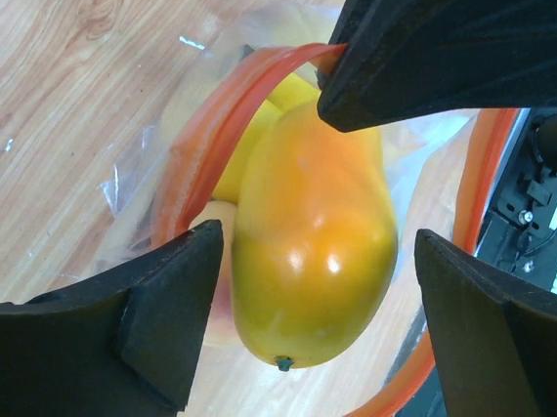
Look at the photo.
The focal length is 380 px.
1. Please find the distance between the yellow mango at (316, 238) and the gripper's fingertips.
0.8 inches
